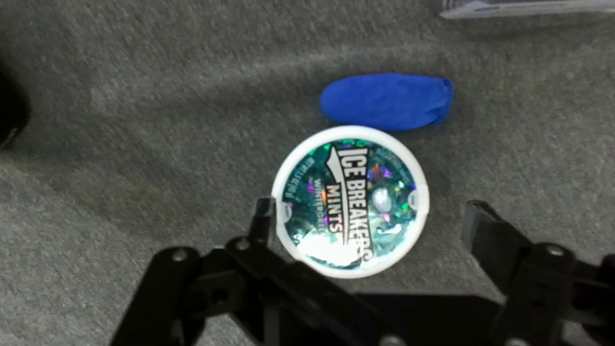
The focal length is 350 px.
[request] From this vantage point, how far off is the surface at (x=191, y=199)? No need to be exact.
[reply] 19 cm
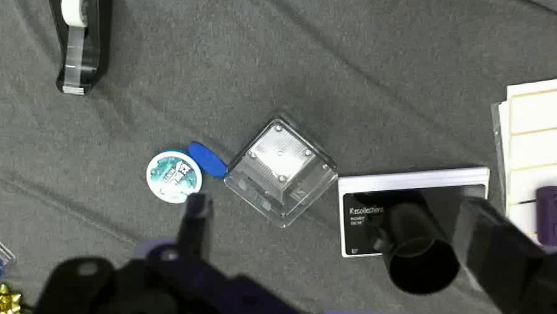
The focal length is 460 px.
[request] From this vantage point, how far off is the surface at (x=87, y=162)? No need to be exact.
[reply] 65 cm
